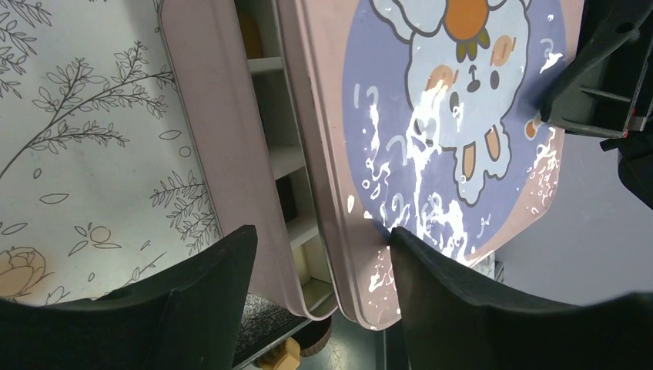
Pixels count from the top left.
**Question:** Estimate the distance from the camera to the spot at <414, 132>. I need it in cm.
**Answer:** 15.2 cm

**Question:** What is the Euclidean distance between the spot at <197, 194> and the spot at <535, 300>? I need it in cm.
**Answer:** 16.2 cm

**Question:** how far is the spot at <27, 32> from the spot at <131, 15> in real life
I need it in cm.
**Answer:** 4.0 cm

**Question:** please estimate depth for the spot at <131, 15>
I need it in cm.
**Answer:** 14.9 cm

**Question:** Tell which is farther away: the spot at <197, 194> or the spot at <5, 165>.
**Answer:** The spot at <197, 194>

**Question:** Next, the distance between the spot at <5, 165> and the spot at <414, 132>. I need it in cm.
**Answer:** 16.3 cm

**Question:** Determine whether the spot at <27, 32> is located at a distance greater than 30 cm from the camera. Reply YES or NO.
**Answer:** NO

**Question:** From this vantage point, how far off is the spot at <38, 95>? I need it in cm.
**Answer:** 12.6 cm

